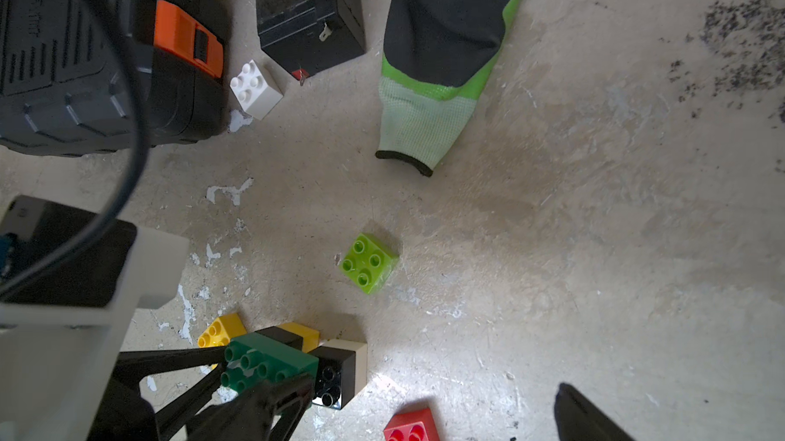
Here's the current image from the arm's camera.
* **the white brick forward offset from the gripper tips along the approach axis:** 21.8 centimeters
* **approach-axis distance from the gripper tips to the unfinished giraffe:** 7.7 centimeters
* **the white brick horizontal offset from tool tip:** left 13.5 centimeters
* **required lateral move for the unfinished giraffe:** left
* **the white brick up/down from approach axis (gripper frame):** up 8.0 centimeters
